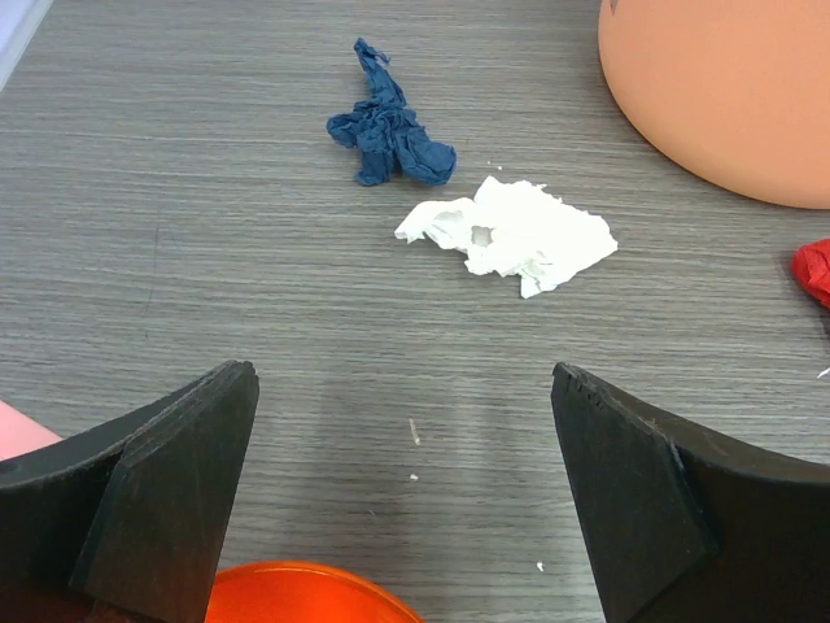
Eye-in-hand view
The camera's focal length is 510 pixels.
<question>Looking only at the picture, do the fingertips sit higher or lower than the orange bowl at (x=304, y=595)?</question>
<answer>higher</answer>
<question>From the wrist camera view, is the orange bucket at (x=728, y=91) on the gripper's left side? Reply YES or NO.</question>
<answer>NO</answer>
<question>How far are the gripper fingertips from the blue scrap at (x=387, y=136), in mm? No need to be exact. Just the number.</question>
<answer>135</answer>
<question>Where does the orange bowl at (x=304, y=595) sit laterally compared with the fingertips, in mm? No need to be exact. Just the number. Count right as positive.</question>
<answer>-27</answer>
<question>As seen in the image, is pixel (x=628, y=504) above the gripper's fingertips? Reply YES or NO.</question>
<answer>NO</answer>
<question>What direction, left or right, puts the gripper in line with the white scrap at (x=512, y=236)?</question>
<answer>right</answer>
